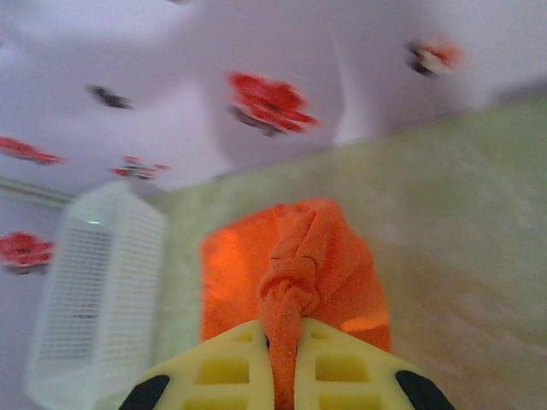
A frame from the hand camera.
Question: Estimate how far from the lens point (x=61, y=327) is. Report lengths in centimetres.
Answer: Its depth is about 62.7 cm.

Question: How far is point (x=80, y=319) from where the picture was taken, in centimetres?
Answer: Estimated at 65.2 cm.

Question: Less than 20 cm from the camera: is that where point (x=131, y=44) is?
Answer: No.

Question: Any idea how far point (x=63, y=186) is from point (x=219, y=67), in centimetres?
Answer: The distance is about 53.8 cm.

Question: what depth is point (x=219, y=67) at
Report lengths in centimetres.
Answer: The camera is 29.6 cm from point (x=219, y=67).

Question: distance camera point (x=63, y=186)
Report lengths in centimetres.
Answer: I'd estimate 66.8 cm.

